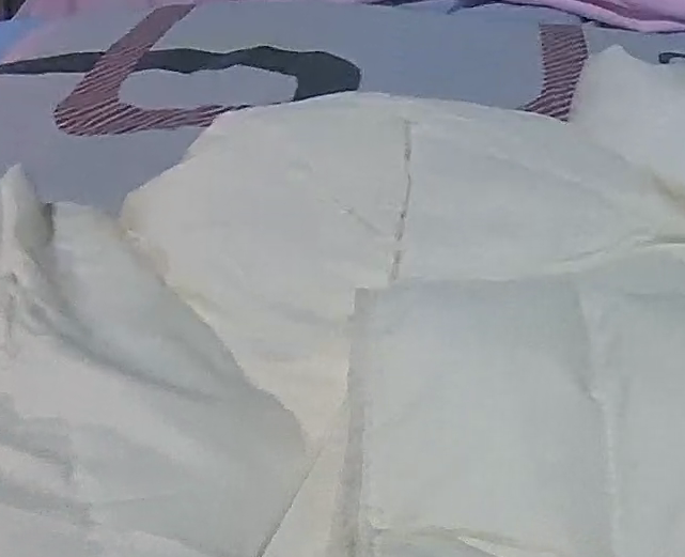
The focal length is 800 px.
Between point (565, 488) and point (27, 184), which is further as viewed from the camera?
point (27, 184)

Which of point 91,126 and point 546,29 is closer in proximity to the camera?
point 91,126

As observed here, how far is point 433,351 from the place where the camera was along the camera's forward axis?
18.3 cm

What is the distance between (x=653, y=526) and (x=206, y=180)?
0.526ft

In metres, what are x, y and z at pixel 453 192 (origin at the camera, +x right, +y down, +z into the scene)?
(0.032, -0.026, 0.235)

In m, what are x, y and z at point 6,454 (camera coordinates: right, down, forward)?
(-0.077, 0.036, 0.165)

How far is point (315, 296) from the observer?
8.28 inches

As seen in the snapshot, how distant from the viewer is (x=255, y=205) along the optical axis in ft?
0.758

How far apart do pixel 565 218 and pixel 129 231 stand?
0.130 m

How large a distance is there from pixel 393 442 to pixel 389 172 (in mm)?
98

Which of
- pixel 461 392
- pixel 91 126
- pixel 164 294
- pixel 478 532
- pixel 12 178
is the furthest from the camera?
pixel 91 126

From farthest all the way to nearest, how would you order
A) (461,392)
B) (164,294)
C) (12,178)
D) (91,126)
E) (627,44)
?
(627,44), (91,126), (12,178), (164,294), (461,392)

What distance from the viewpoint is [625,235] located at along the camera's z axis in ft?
0.753

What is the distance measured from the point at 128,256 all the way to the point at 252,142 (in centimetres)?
5.4

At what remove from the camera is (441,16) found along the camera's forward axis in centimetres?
45.3

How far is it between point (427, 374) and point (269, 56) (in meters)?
0.270

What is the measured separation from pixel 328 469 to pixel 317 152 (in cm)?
10.8

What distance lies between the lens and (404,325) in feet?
0.622

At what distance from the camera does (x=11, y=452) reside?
0.543ft

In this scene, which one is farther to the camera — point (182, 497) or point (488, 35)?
point (488, 35)

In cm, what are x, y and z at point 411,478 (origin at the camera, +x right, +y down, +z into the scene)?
(1.4, 4.1, 16.0)

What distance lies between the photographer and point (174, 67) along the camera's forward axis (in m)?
0.397

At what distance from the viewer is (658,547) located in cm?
14.1
